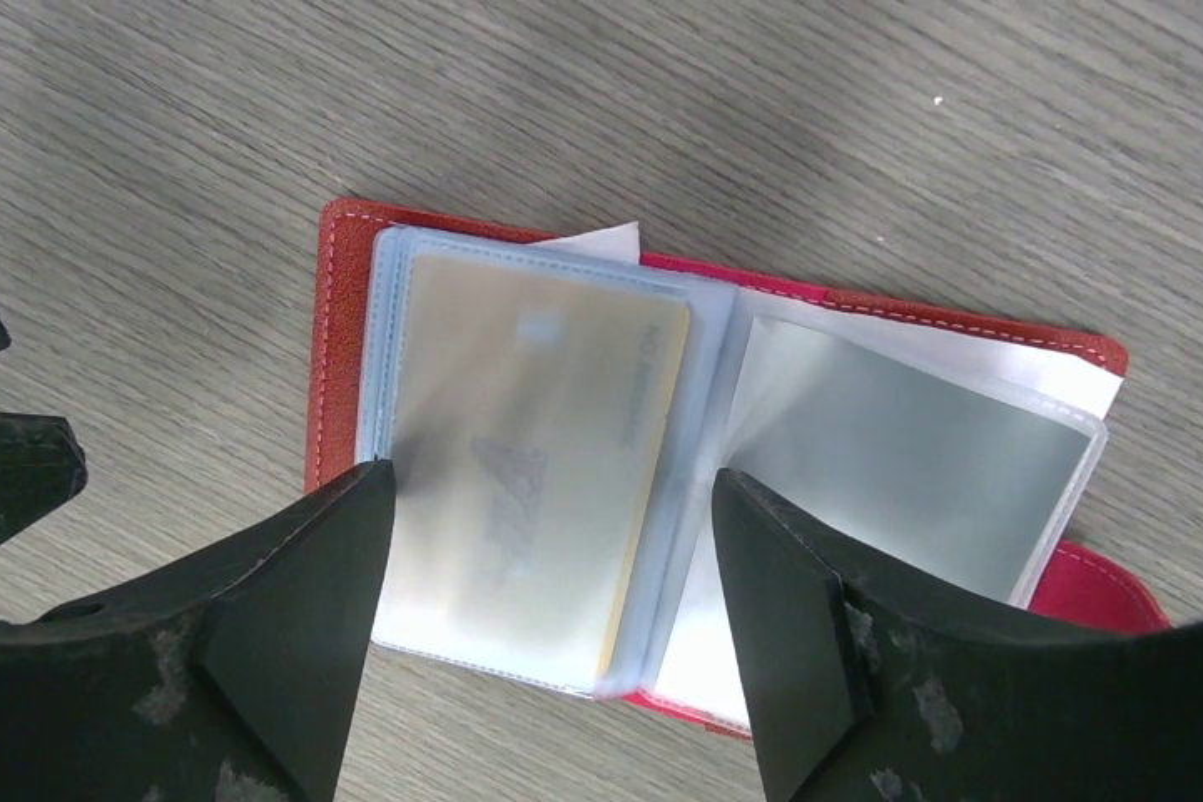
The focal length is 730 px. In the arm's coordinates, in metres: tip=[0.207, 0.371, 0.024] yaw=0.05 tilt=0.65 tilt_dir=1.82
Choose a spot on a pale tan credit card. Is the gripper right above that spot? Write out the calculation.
Pale tan credit card: at (533, 435)
Spot straight below the gripper: (545, 485)
Error right in the image ≈ -0.002 m
Error up in the image ≈ 0.010 m
Image right, in the arm's axes = (cos(yaw), sin(yaw)) = (cos(0.05), sin(0.05)) = (0.999, 0.050)
Image up, in the arm's axes = (-sin(yaw), cos(yaw)) = (-0.050, 0.999)
Move = error right · image right + error up · image up = -0.002 · (0.999, 0.050) + 0.010 · (-0.050, 0.999) = (-0.002, 0.010) m
New position = tip + move = (0.207, 0.371) + (-0.002, 0.010) = (0.205, 0.381) m
Distance to move = √((-0.002)² + 0.010²) = 0.010 m
Lined up (within 0.02 m)? 0.010 < 0.02, so yes
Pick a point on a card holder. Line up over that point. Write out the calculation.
Card holder: at (338, 335)
Spot straight below the gripper: (545, 485)
Error right in the image ≈ -0.047 m
Error up in the image ≈ 0.028 m
Image right, in the arm's axes = (cos(yaw), sin(yaw)) = (cos(0.05), sin(0.05)) = (0.999, 0.050)
Image up, in the arm's axes = (-sin(yaw), cos(yaw)) = (-0.050, 0.999)
Move = error right · image right + error up · image up = -0.047 · (0.999, 0.050) + 0.028 · (-0.050, 0.999) = (-0.048, 0.026) m
New position = tip + move = (0.207, 0.371) + (-0.048, 0.026) = (0.159, 0.397) m
Distance to move = √((-0.048)² + 0.026²) = 0.055 m
Already lined up (within 0.02 m)? 0.055 ≥ 0.02, so no
